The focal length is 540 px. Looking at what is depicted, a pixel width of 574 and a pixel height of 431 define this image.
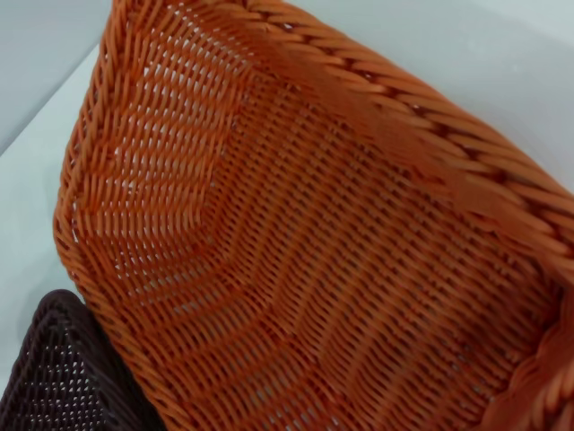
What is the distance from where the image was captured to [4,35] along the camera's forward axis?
45.4 centimetres

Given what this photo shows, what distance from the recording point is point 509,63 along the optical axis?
0.851ft

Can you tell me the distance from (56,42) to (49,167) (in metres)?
0.121

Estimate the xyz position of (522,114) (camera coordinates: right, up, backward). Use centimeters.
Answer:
(10.7, 4.8, -25.5)

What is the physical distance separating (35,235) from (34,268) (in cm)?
3.3

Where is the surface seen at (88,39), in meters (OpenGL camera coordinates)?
(-0.180, 0.156, -0.483)

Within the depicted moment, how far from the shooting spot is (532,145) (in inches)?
9.91

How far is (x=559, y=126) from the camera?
0.246 m

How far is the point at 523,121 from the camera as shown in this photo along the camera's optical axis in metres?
0.255

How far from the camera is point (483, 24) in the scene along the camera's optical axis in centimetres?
26.7

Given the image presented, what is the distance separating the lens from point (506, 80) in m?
0.260

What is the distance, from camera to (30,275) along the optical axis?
1.803ft

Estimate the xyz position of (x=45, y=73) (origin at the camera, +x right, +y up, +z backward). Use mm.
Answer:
(-231, 134, -513)

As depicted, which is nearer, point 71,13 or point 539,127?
point 539,127

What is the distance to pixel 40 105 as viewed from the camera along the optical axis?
0.555 metres

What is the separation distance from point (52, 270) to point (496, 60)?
17.09 inches

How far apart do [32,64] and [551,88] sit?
1.442 ft

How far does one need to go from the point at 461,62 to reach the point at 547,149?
0.062 meters
